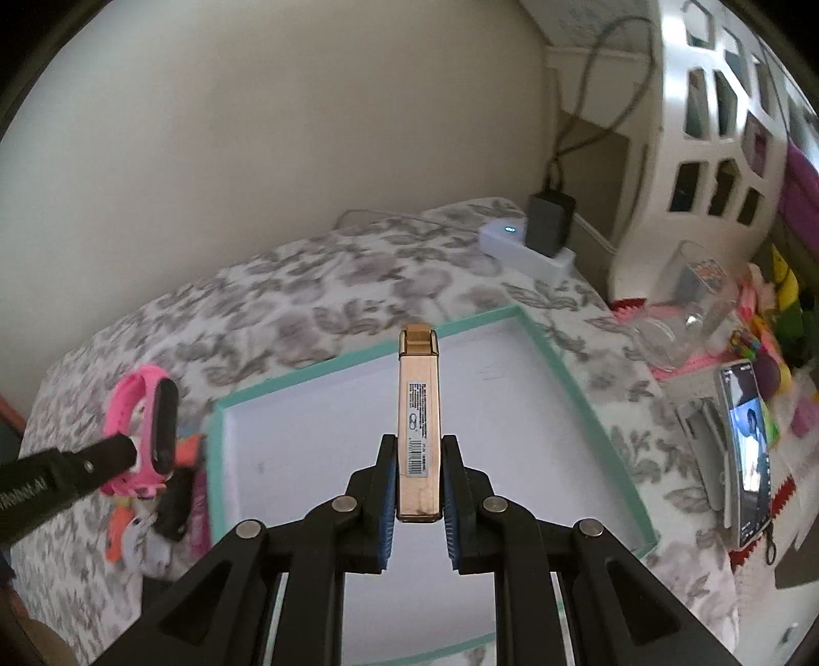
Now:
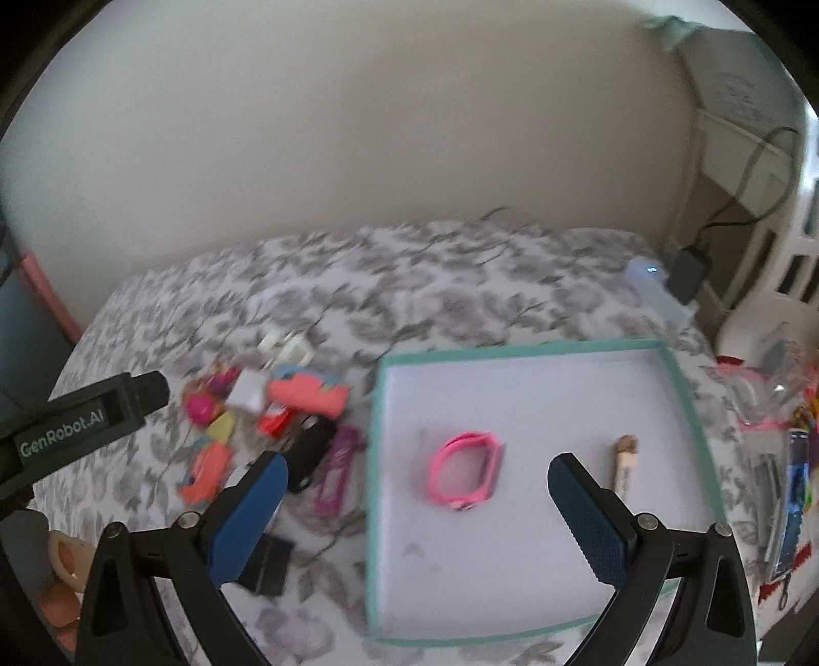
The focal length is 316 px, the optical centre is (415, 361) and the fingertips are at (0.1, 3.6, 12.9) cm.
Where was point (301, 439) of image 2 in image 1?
[165, 492]
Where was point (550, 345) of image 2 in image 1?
[382, 345]
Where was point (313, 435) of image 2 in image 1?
[174, 487]
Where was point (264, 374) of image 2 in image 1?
[140, 437]
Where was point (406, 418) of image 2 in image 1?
[245, 455]
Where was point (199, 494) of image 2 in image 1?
[116, 554]
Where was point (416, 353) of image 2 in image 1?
[250, 388]
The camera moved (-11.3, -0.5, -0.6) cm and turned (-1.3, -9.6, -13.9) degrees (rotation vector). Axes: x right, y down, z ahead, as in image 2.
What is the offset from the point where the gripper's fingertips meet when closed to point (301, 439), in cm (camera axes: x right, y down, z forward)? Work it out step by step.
Match in image 1: (165, 492)
Lens distortion: too large to triangulate
Depth: about 23.9 cm
Right of the camera: about -9.2 cm
Down from the camera: about 6.4 cm
From the fingertips = (right, down, depth) - fingertips = (-9.2, 6.4, 23.9) - (0.1, 3.6, 12.9) = (-9.3, 2.8, 11.0) cm
Would closing now pinch that exact spot? no
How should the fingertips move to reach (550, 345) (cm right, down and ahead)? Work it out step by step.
Match in image 1: (382, 345)
Lens distortion: too large to triangulate
Depth: about 26.8 cm
Right of the camera: about 12.3 cm
Down from the camera: about -1.4 cm
From the fingertips = (right, down, depth) - fingertips = (12.3, -1.4, 26.8) - (0.1, 3.6, 12.9) = (12.2, -5.0, 13.9) cm
Would closing now pinch that exact spot? no
